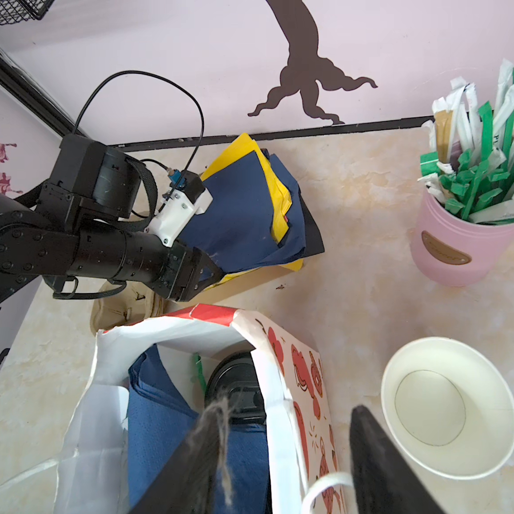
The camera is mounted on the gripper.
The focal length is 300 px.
**how far left or right do the fingers have to go to be in line with the blue napkin at column 162, row 417
A: 3.4 in to the right B: 3.4 in to the left**
B

**Is the gripper more to the left than the cup at column 447, row 398 is?
A: Yes B: No**
A

**State the lateral offset of the pink tub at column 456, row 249 with respect to the gripper tips.
A: 7.5 in to the right B: 7.5 in to the left**
A

**With 5 in more along my pointing direction, would I still be short of the pink tub?
A: No B: Yes**
B

